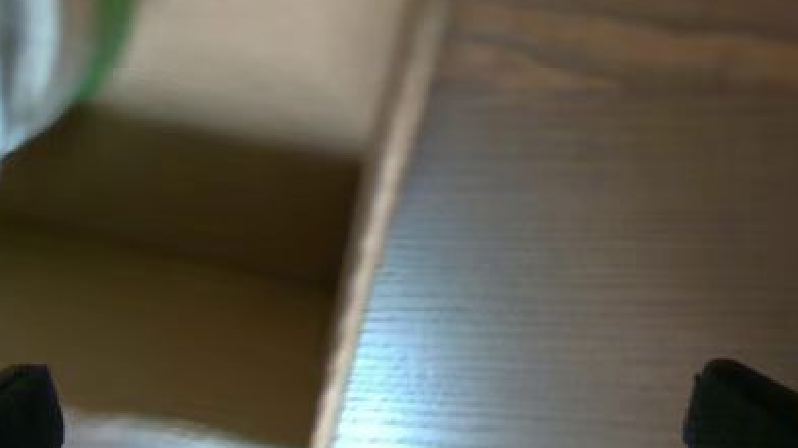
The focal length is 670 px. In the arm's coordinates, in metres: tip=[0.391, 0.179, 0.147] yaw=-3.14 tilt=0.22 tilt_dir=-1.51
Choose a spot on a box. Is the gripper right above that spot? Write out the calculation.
Box: at (162, 264)
Where the gripper would land: (376, 181)
Offset right in the picture: about -0.079 m
Offset up in the picture: about -0.032 m
Picture right, in the arm's axes = (cos(yaw), sin(yaw)) = (cos(-3.14), sin(-3.14)) = (-1.000, -0.002)
Picture up, in the arm's axes = (-sin(yaw), cos(yaw)) = (0.002, -1.000)
Move = offset right * picture right + offset up * picture up = -0.079 * (-1.000, -0.002) + (-0.032) * (0.002, -1.000) = (0.079, 0.032) m
New position = tip + move = (0.391, 0.179) + (0.079, 0.032) = (0.470, 0.211) m
Distance to move = sqrt(0.079^2 + 0.032^2) = 0.085 m
Lined up (within 0.02 m)? 0.085 >= 0.02, so no
